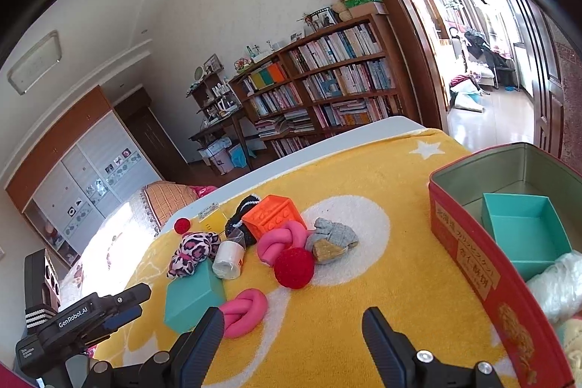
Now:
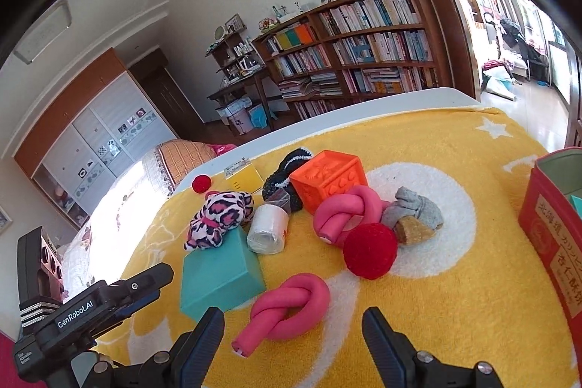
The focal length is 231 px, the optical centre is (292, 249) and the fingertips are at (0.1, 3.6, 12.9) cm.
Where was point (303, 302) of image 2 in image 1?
[246, 309]
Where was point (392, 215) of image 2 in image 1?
[310, 240]
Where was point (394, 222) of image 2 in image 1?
[311, 245]
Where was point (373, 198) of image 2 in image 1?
[298, 229]
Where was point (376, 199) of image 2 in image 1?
[300, 230]
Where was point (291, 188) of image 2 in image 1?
[244, 227]
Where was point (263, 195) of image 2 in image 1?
[225, 234]
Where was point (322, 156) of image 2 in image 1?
[267, 200]
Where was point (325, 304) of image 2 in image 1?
[264, 310]
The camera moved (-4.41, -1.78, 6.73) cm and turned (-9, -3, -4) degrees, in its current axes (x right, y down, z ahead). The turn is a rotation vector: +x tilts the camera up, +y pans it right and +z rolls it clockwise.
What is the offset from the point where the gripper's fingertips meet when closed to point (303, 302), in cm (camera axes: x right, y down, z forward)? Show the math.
Same point in image 1: (246, 309)
Lens distortion: small
Without the rotation = (246, 309) rotated by (9, 3, 4) degrees = (257, 268)
Disparity in x = 257 - 303 = -46 px
Pixels from centre = 257 - 292 = -35 px
Depth = (focal length · move right - pixels from centre · move ahead) / disparity = (231 · (-4.41) - (-35) · 6.73) / (-46) = (-1018.71 - (-235.55)) / (-46) = -783.16 / (-46) = 17.0 cm
Right of the camera = (x - centre x) · depth / focal length = (303 - 292) · 17.0 / 231 = 0.8 cm
Down from the camera = (y - centre y) · depth / focal length = (302 - 249) · 17.0 / 231 = 3.9 cm
From the fingertips = (right, down, depth) - fingertips = (0.8, 3.9, 17.0) - (0.1, 3.6, 12.9) = (0.7, 0.3, 4.1) cm
Between the fingers? no
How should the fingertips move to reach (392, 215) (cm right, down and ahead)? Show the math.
Same point in image 1: (310, 240)
Lens distortion: too large to triangulate
Estimated depth ≈ 16.5 cm
Right of the camera ≈ 7.7 cm
Down from the camera ≈ -2.6 cm
From the fingertips = (right, down, depth) - fingertips = (7.7, -2.6, 16.5) - (0.1, 3.6, 12.9) = (7.6, -6.2, 3.6) cm
Between the fingers? no
